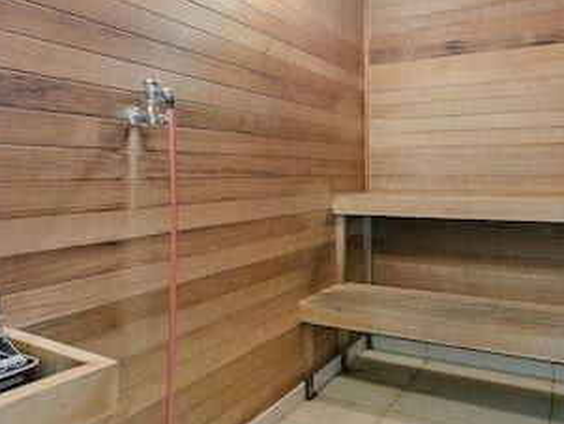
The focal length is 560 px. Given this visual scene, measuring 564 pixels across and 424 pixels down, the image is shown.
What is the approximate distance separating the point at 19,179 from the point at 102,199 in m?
0.28

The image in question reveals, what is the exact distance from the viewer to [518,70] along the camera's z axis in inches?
120

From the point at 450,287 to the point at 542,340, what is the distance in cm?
96

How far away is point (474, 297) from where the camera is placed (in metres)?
3.11

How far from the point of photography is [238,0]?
2.15 meters

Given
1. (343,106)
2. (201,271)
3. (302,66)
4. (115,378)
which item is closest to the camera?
(115,378)

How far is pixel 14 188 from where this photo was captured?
132cm

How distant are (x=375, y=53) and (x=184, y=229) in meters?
2.03

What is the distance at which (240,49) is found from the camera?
2.17m

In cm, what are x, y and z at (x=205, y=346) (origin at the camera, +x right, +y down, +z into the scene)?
(-29, 48, 206)

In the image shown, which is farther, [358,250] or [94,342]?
[358,250]

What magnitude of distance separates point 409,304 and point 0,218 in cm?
202

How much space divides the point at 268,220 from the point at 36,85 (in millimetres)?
1257

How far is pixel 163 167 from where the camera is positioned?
179 centimetres

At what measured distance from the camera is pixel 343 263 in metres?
3.13

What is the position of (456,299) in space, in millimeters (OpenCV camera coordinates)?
(877, 432, 2931)

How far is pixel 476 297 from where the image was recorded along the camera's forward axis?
10.3 ft

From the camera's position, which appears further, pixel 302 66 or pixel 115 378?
pixel 302 66

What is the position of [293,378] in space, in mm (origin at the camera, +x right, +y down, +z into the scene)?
(45, 786, 2749)

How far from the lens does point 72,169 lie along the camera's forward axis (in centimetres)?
147

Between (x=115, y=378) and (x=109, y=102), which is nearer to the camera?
(x=115, y=378)

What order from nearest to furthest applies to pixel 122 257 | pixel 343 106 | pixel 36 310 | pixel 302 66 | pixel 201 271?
1. pixel 36 310
2. pixel 122 257
3. pixel 201 271
4. pixel 302 66
5. pixel 343 106

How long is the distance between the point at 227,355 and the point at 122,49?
1.23 meters
